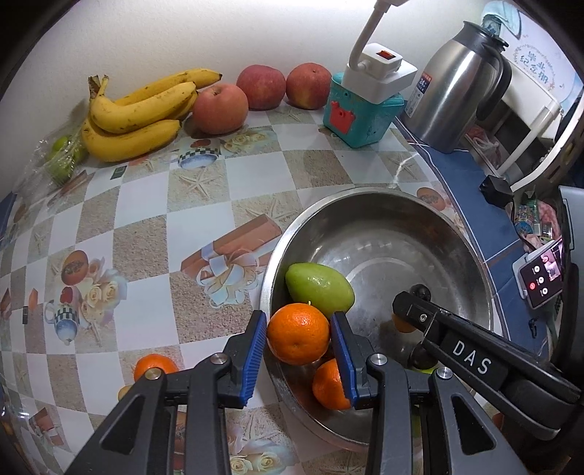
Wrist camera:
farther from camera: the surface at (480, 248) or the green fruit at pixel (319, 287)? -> the surface at (480, 248)
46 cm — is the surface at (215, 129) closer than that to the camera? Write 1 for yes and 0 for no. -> 1
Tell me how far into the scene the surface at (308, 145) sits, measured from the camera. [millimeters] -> 259 mm
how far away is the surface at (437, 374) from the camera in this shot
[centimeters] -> 6.2 cm
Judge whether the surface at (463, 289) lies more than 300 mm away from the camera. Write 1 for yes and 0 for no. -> 0
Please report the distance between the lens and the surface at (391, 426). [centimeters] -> 4.4 cm
